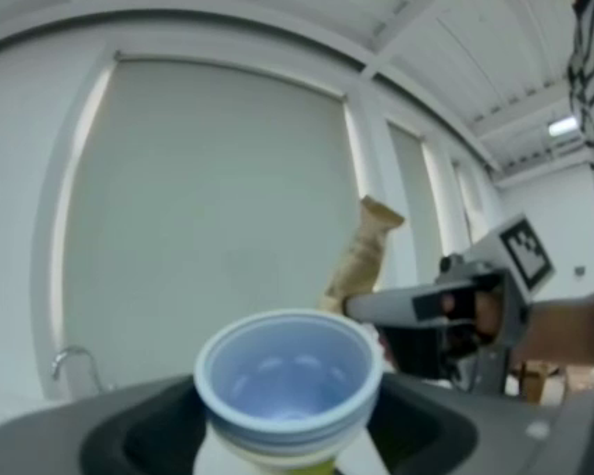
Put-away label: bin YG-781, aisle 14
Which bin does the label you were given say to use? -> YG-781
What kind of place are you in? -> A bright indoor room with white walls and tall windows covered by pale blinds.
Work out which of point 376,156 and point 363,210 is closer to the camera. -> point 363,210
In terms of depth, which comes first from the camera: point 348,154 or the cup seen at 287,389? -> cup seen at 287,389
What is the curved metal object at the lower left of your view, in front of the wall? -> A faucet
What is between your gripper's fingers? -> A light blue, round, open-topped cup
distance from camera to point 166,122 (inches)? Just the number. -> 34.2
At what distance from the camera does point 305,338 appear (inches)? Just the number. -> 3.5
